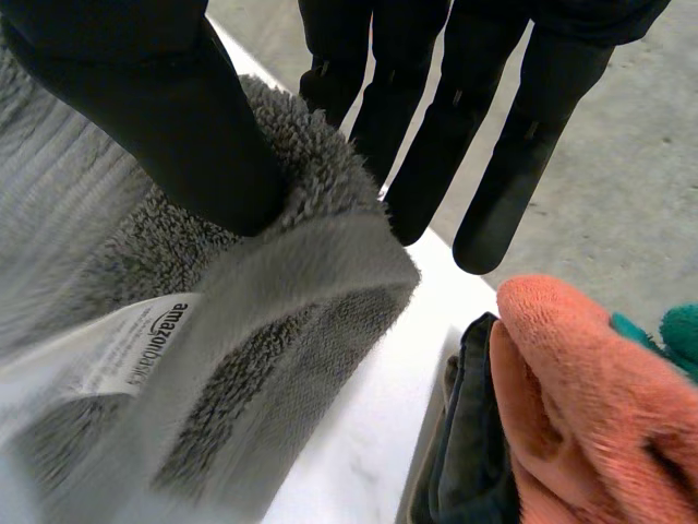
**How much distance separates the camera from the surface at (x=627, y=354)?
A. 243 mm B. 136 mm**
B

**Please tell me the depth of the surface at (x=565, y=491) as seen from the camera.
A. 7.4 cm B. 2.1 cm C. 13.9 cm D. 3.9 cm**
C

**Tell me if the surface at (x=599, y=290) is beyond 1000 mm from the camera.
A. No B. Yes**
A

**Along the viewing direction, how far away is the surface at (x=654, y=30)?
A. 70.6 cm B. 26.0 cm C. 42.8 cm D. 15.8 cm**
C

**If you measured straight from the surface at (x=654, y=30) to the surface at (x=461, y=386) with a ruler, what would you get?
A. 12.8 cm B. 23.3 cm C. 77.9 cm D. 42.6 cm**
D

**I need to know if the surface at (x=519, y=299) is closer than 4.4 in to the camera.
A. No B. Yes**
A

